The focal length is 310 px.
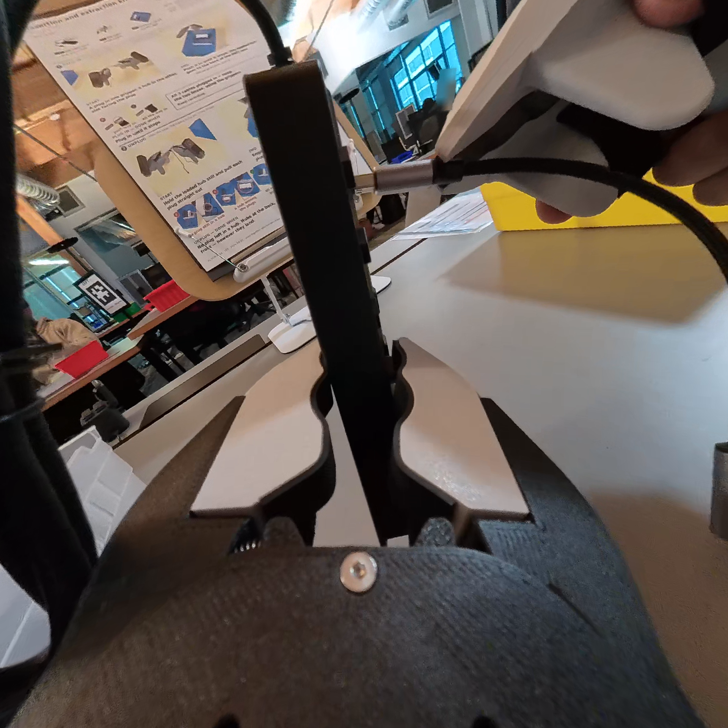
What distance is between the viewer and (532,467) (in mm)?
72

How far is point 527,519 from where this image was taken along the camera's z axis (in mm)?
62

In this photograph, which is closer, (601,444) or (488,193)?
(601,444)

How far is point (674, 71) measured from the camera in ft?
0.277

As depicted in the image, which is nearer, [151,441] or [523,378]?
[523,378]

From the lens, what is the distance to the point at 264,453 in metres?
0.076

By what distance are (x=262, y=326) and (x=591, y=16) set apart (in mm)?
668

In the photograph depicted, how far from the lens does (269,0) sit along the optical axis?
3.571 meters

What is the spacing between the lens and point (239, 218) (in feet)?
1.321

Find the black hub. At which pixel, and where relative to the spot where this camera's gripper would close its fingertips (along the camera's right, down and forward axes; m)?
(315,244), offset (-0.013, -0.026, -0.056)

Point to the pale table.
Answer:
(551, 374)

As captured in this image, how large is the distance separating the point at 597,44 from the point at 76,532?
0.185 metres

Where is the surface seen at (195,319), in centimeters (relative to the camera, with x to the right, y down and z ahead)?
(-106.6, -28.0, 193.6)

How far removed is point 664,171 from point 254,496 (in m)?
0.188

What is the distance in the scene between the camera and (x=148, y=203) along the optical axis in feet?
1.262

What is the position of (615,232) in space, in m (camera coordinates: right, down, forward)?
(0.269, -0.141, 0.326)

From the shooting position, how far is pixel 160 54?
1.383 feet

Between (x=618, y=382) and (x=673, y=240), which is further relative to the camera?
(x=673, y=240)

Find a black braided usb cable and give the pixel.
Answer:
[590, 177]

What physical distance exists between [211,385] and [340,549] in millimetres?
544
